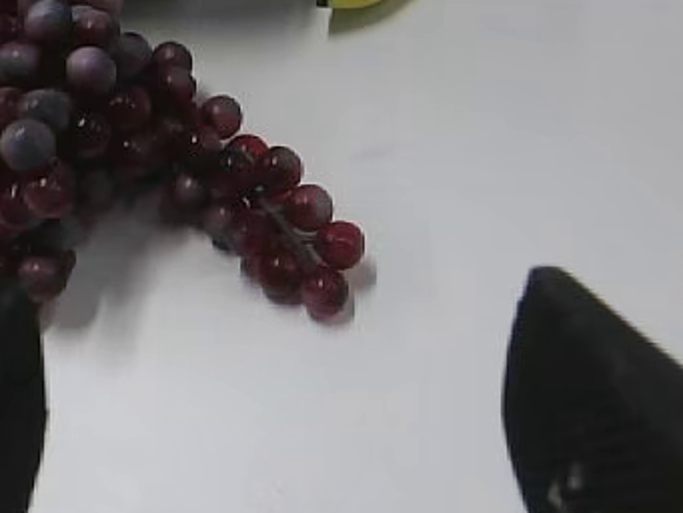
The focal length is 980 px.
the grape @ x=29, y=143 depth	33.2cm
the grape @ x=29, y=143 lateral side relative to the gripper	left
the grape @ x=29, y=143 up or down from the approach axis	down
